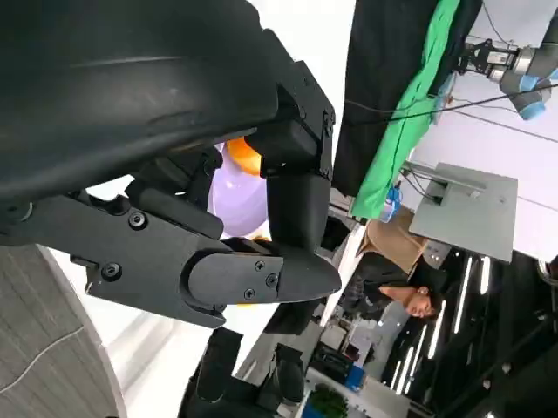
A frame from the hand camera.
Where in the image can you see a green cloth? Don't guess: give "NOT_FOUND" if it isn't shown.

(410, 104)

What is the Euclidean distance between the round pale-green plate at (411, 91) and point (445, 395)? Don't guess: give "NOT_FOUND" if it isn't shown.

NOT_FOUND

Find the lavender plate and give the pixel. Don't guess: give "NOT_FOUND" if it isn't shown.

(236, 196)

